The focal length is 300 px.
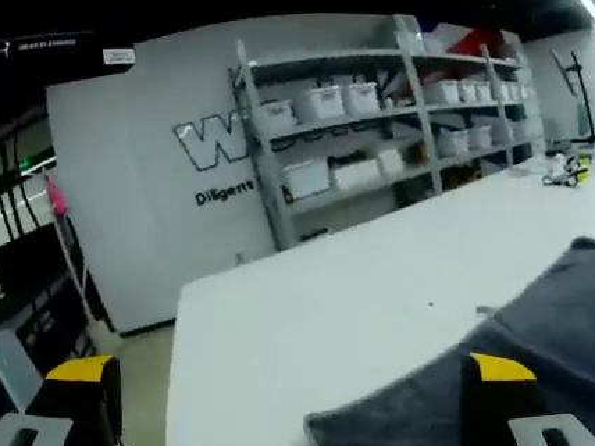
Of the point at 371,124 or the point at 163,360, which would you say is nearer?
the point at 163,360

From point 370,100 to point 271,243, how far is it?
1528 millimetres

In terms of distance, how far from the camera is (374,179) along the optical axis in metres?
2.51

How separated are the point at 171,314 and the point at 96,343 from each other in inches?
29.72

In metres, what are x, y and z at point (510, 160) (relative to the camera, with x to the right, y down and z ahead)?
(2.672, -0.797, 2.920)

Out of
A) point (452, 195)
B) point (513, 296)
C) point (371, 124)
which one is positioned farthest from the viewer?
point (371, 124)

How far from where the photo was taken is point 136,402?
1.34m

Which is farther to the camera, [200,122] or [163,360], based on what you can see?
[200,122]

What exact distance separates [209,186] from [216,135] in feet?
1.51

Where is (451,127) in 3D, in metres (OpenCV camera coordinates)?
(2.028, -1.268, 3.365)

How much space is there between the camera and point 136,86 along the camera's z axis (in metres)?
2.10

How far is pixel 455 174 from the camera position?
3003 mm

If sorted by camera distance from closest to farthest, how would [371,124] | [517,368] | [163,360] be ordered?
[517,368], [163,360], [371,124]

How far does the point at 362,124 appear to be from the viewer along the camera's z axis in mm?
2897

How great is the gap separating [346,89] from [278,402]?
223.6cm

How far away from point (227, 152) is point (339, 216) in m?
1.22

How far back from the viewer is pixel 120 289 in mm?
2157

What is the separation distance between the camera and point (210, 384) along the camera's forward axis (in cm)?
41.0

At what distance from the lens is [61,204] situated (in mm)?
1729

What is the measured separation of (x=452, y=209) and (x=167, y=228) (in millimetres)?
2168

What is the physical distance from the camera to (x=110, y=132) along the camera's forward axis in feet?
6.64

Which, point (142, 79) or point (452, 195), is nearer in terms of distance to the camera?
point (452, 195)

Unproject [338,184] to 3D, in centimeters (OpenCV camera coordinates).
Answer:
(35.2, -33.4, 250.0)
